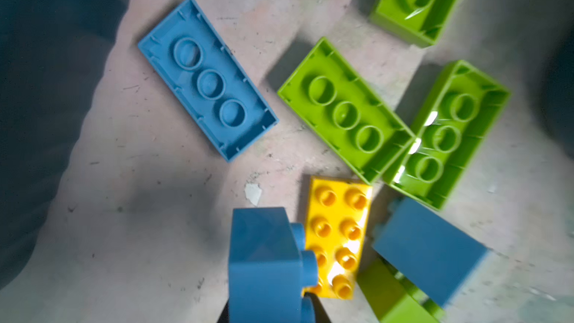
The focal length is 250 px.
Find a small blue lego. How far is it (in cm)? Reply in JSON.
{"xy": [419, 243], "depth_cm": 12.2}
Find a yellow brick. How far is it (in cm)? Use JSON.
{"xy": [338, 205], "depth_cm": 13.0}
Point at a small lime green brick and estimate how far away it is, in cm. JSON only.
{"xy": [410, 314], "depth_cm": 12.1}
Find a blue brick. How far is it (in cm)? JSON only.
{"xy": [187, 53], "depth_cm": 11.6}
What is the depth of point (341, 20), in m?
0.122
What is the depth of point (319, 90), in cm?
12.1
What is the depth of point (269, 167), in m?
0.135
